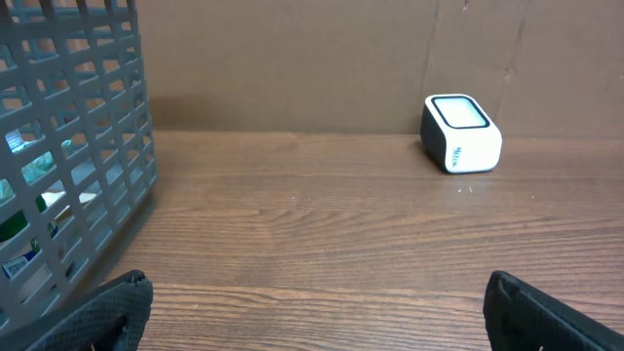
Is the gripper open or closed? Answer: It is open.
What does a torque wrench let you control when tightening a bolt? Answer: It lets you control how much turning force is applied to the bolt.
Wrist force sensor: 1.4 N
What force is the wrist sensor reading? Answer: The wrist force sensor reads 1.4 N.
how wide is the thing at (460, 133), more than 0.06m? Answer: Yes
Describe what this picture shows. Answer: A wooden table holds a small white and black box-shaped object near the back and a grey lattice basket with some items inside on the left, with dark gripper fingers at the bottom corners.
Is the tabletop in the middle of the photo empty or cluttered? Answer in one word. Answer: Empty
